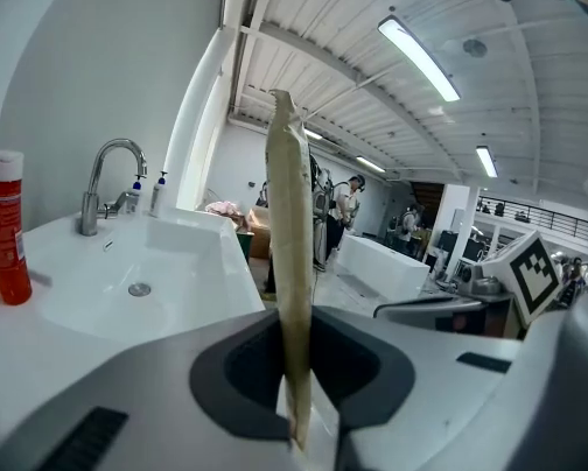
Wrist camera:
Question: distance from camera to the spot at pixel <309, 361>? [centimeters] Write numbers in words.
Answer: Ten centimetres.

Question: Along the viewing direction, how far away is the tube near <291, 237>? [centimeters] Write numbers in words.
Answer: Nine centimetres.

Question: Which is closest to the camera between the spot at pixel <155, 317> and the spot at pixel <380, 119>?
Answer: The spot at pixel <155, 317>.

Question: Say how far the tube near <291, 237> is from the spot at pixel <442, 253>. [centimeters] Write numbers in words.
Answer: Five hundred thirty centimetres.

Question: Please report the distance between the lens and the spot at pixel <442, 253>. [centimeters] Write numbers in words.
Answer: Three hundred seventy-four centimetres.

